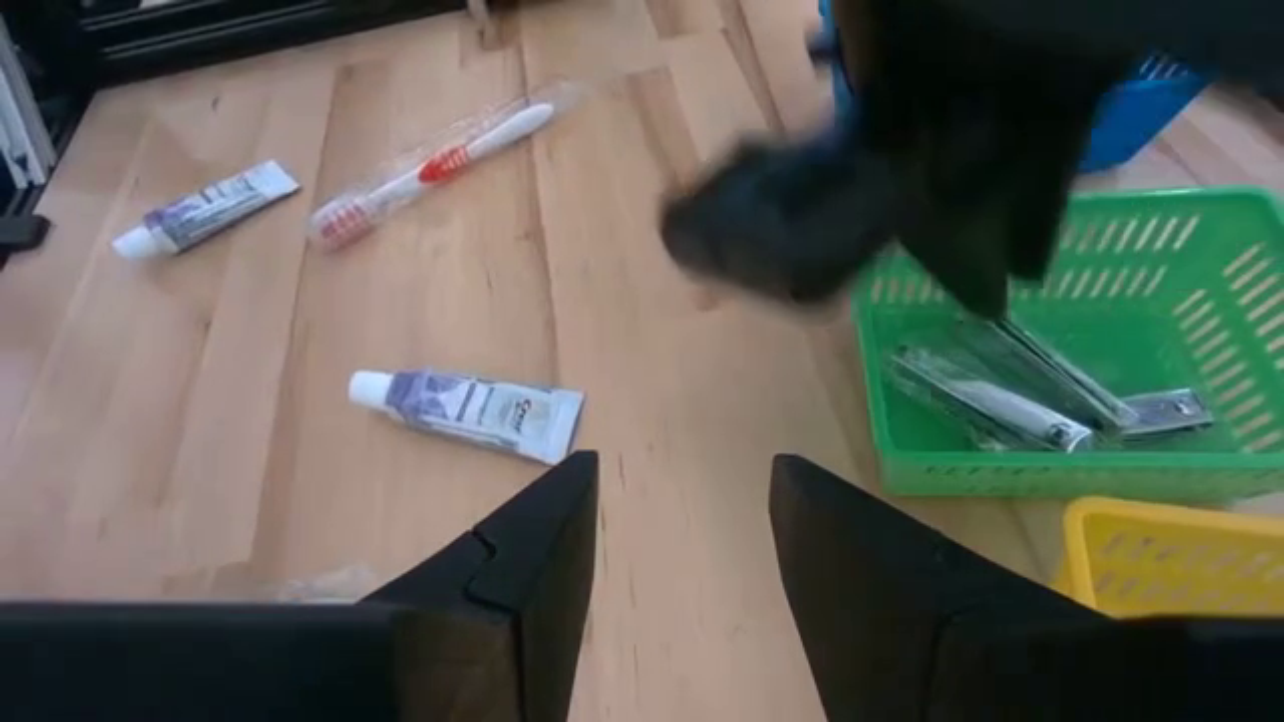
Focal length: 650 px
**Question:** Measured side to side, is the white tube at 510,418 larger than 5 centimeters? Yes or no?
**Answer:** no

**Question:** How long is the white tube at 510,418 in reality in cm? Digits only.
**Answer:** 10.1

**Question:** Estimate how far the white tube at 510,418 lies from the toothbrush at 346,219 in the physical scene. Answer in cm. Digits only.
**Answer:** 17.3

